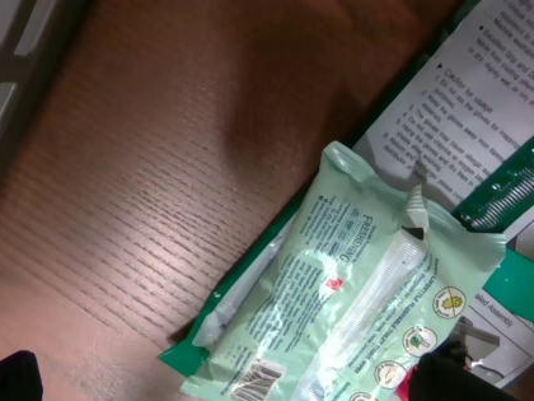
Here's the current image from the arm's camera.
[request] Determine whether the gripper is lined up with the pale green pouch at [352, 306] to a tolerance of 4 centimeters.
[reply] no
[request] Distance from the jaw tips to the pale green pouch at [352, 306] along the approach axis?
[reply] around 0.065 meters
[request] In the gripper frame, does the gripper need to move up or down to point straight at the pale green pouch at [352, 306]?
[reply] down
